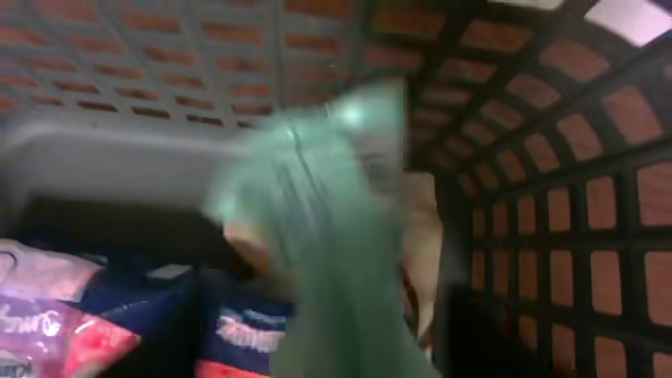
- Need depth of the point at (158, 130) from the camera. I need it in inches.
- 10.1 in, roughly.
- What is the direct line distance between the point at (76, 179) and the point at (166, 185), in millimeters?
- Best guess: 66 mm.
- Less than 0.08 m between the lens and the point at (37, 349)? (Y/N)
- N
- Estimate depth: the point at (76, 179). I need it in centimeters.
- It's 25.1 cm away.
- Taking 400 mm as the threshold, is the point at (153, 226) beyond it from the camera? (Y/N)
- N
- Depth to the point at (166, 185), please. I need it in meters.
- Close to 0.256 m.
